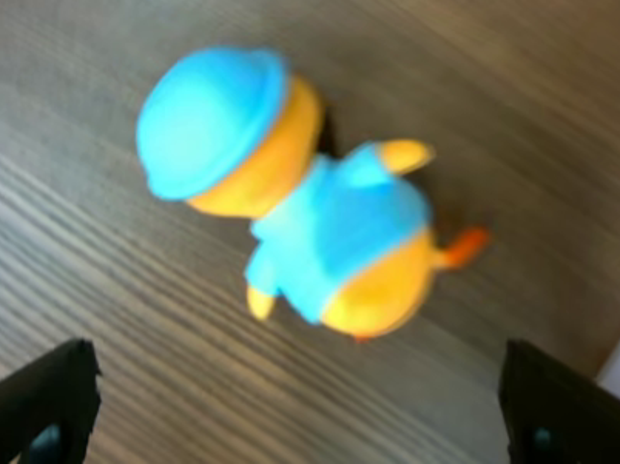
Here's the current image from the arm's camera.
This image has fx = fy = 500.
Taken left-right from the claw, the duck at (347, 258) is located 1.4 cm to the right.
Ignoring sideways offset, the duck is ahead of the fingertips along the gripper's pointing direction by 4.7 cm.
